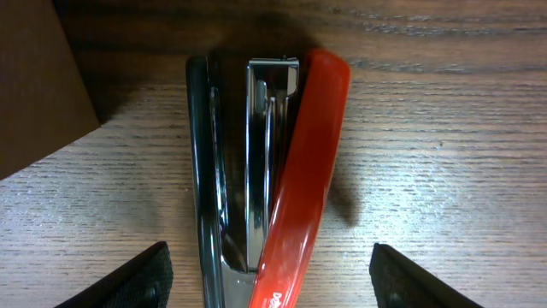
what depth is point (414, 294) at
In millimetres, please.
67 mm
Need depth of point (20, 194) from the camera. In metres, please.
0.098 m
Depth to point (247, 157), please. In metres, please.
0.080 m
